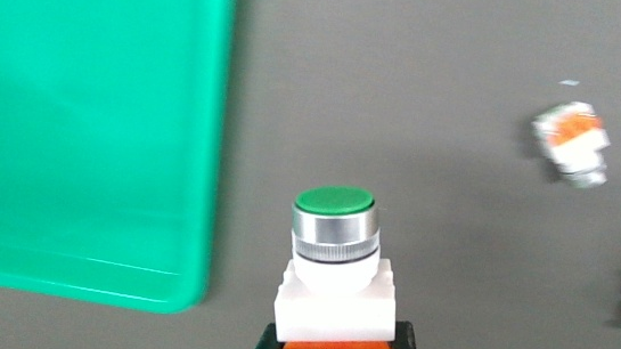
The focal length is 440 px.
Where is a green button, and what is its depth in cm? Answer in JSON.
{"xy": [333, 200], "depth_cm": 14.3}
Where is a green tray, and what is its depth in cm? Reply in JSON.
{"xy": [117, 7], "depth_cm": 32.6}
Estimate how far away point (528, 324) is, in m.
0.43
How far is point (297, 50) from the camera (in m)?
0.34
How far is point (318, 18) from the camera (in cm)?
33.0
